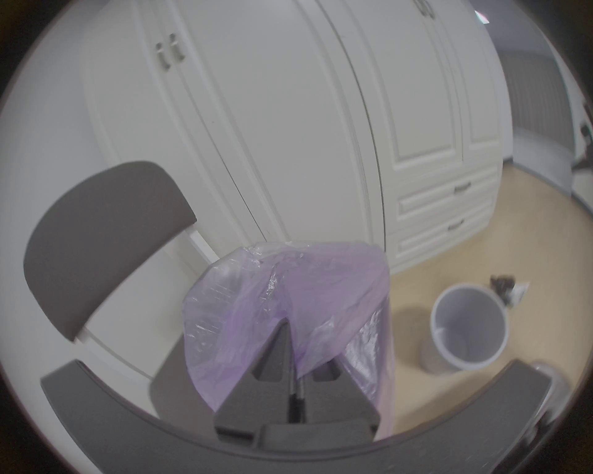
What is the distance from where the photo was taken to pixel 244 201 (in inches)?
17.41

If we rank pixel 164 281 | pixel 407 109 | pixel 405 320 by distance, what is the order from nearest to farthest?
pixel 407 109, pixel 405 320, pixel 164 281

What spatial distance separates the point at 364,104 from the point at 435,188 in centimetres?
38.7

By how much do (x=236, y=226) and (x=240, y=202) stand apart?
0.083 m

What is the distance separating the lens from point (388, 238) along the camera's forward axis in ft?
1.809

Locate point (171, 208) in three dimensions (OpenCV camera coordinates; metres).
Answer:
(-0.268, -0.062, 0.289)

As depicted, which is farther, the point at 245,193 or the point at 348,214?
the point at 348,214

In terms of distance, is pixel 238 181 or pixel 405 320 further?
pixel 405 320

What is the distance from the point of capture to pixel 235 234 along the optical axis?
500 millimetres

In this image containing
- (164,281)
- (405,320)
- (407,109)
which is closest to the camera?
(407,109)

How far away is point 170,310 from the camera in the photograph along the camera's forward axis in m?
0.605

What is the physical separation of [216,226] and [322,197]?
338 mm

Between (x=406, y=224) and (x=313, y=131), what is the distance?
459mm

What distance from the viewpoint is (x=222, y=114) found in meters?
0.311

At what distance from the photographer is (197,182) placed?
39.8cm

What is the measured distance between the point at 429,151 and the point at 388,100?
0.217 metres

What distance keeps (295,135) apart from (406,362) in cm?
77.7

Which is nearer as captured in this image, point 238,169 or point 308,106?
point 308,106

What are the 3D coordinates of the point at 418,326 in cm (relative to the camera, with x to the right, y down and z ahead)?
(46.1, 33.5, 46.1)

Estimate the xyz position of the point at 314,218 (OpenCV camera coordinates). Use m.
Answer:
(0.057, -0.059, 0.489)

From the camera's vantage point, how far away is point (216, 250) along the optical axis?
530 mm

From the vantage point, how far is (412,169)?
0.414 meters

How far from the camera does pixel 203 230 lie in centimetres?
48.3
